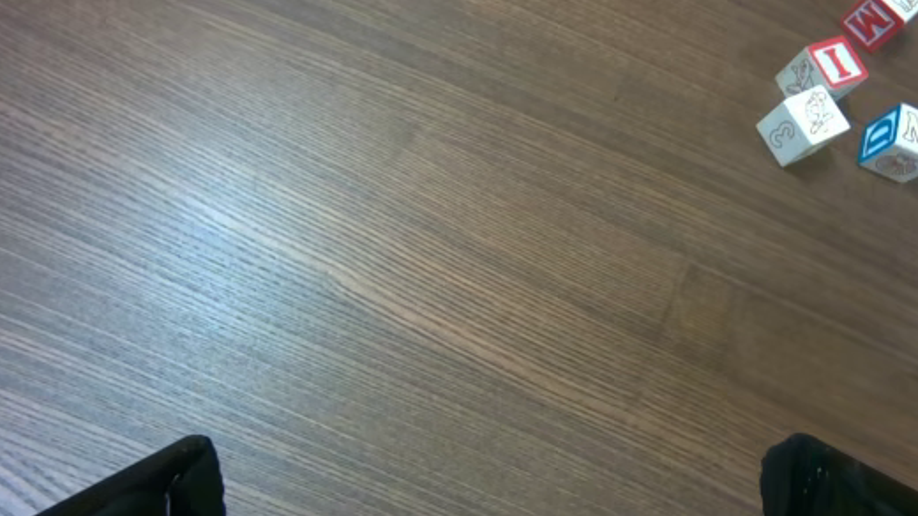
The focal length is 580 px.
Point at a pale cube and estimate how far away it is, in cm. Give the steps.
Position in the image: (805, 122)
Edges: (785, 99), (818, 150)
Span in the image = √((818 − 785)² + (150 − 99)²) = 61 px
Physical span ≈ 3.3 cm
Distance from the camera = focal length × physical span ÷ span in the image = 580 × 3.3 ÷ 61 = 31.4 cm
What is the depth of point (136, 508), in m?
0.074
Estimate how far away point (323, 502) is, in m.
0.246
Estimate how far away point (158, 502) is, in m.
0.079
